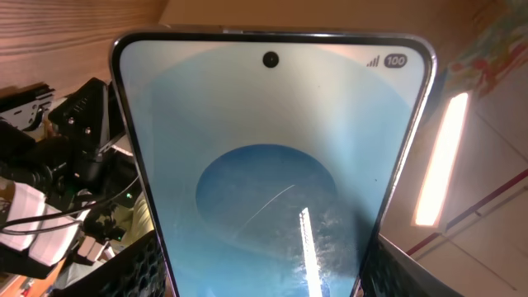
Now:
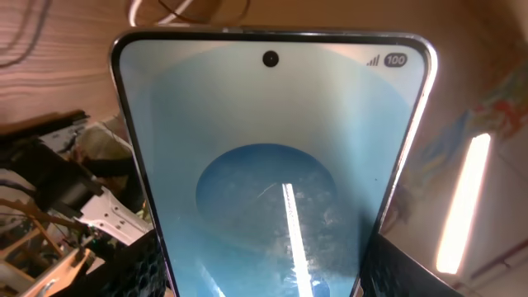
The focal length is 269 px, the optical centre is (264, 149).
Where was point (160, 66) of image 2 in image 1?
moved
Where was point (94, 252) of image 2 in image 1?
[83, 232]
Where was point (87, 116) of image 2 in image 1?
[51, 90]
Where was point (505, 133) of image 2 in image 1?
[481, 91]
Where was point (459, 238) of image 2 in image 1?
[437, 193]
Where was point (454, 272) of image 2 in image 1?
[431, 224]
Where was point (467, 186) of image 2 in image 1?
[445, 144]
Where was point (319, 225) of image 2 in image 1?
moved
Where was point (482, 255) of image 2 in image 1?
[457, 207]
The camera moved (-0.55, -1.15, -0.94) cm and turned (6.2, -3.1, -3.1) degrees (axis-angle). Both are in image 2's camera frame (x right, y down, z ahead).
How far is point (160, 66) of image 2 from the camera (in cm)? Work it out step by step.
In image 1: it moved, so can't triangulate
Depth: about 6.1 cm
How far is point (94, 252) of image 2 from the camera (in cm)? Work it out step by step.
In image 1: (83, 232)
Lens distortion: small
Without the rotation = (83, 232) rotated by (-6.2, 3.1, 3.1) degrees = (92, 252)
Disparity in x = 92 - 94 = -2 px, too small to triangulate
Depth: about 165.4 cm
